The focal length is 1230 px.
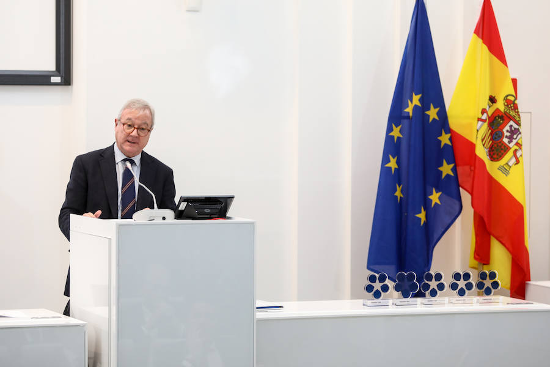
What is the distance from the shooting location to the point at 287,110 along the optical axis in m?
7.91

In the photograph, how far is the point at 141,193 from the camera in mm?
5715

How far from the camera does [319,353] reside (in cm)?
502

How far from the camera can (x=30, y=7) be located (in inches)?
287

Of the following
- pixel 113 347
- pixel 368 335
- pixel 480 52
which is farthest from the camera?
pixel 480 52

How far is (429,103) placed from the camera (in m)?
7.57

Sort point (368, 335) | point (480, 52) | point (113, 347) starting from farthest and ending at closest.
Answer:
point (480, 52) → point (368, 335) → point (113, 347)

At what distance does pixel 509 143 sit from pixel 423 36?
2.77ft

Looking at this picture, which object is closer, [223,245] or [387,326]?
[223,245]

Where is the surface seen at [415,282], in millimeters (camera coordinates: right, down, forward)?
(633, 448, 5566)

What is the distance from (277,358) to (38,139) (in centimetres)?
300

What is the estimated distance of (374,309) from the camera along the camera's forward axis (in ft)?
17.1

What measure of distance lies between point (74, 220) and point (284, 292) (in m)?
3.22

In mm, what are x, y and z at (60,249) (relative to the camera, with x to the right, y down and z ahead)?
(-1292, 400, 7441)

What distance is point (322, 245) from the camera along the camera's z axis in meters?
7.93

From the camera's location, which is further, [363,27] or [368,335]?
[363,27]

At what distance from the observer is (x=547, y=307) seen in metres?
5.57

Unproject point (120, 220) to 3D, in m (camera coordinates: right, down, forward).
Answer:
(-0.53, 0.13, 4.18)

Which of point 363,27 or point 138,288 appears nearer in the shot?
point 138,288

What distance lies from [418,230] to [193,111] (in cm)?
156

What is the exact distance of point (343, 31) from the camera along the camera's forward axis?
7941mm

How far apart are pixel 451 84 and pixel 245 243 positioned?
13.6 ft

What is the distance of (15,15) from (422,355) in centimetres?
341
